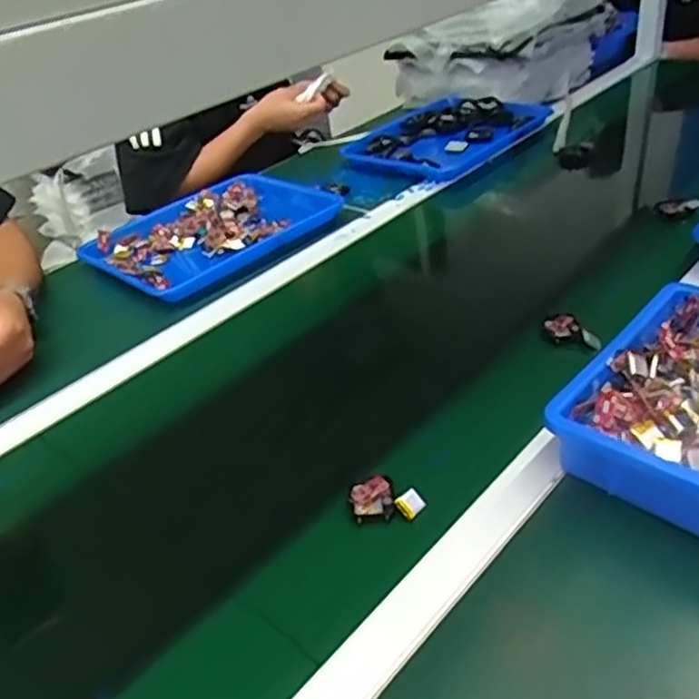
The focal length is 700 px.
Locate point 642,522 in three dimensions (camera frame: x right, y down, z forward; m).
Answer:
(0.223, 0.132, 0.537)

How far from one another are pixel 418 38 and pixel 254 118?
364 mm

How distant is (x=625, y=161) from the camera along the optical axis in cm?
170.5

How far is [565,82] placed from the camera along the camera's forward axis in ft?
4.471

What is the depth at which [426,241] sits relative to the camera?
8.449 ft

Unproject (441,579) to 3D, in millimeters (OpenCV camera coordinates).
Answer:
(73, 182, 556)

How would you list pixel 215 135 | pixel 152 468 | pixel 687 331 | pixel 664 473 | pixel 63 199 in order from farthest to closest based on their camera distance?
pixel 63 199
pixel 152 468
pixel 215 135
pixel 687 331
pixel 664 473

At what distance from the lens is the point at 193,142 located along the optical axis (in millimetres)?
1223

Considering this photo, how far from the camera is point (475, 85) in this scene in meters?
1.307

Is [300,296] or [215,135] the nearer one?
[215,135]

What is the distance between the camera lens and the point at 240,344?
149.6 cm

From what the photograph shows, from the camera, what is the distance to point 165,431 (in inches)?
57.88

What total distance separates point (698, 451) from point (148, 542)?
1195mm

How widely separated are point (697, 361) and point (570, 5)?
3.125 feet

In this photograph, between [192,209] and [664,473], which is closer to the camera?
[664,473]

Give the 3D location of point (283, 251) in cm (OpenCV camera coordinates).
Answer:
(-9.3, -13.9, 99.4)

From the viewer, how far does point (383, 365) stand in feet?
5.105

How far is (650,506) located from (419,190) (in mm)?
674

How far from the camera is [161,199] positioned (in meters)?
1.230

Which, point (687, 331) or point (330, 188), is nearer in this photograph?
point (687, 331)

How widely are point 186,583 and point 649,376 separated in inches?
47.45

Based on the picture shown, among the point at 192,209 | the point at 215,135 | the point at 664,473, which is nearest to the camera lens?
the point at 664,473

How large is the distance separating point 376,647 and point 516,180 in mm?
1011
